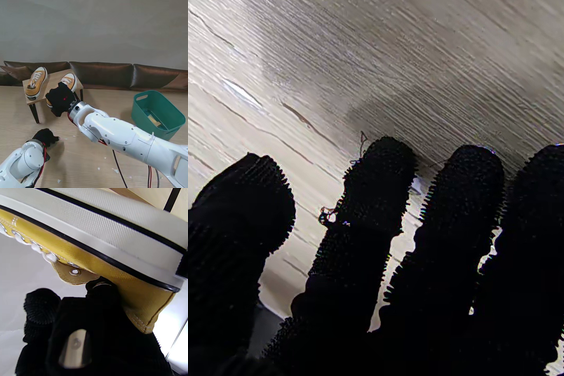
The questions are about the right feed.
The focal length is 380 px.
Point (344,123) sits 12.0 centimeters from the camera.
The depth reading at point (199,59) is 13.3 centimeters.
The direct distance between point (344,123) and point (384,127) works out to 1.5 centimeters.
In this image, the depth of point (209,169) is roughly 21.2 centimeters.
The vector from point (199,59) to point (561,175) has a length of 12.2 centimeters.
